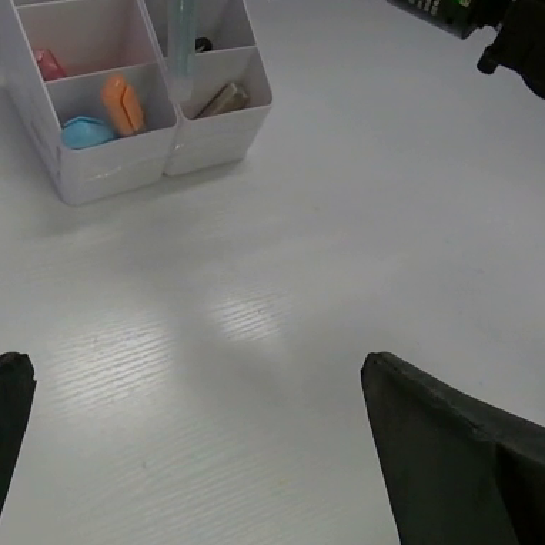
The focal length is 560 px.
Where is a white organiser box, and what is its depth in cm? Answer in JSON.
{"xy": [92, 7], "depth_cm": 41.4}
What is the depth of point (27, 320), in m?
0.40
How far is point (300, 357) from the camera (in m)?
0.45
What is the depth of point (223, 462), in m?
0.40
